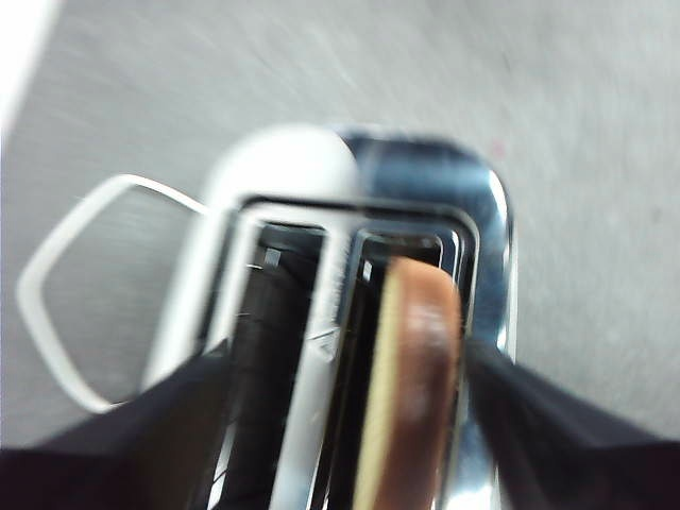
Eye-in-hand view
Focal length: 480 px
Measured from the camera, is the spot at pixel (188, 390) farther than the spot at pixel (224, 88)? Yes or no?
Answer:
no
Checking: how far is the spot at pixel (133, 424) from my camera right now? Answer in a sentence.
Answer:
The camera depth at the spot at pixel (133, 424) is 3.4 inches.
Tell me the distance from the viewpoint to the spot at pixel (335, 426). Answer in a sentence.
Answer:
The photo places the spot at pixel (335, 426) at a depth of 7.9 inches.
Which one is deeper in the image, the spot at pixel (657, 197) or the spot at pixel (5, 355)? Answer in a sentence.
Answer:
For the spot at pixel (5, 355) versus the spot at pixel (657, 197), the deeper object is the spot at pixel (5, 355).
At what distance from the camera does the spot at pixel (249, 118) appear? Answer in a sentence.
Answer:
Judging by eye, the spot at pixel (249, 118) is 18.8 inches from the camera.
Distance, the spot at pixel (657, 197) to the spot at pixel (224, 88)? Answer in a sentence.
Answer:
Measured in 3D, the distance from the spot at pixel (657, 197) to the spot at pixel (224, 88) is 16.0 inches.
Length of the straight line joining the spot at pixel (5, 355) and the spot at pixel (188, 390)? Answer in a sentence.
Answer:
A string stretched from the spot at pixel (5, 355) to the spot at pixel (188, 390) would measure 17.9 inches.
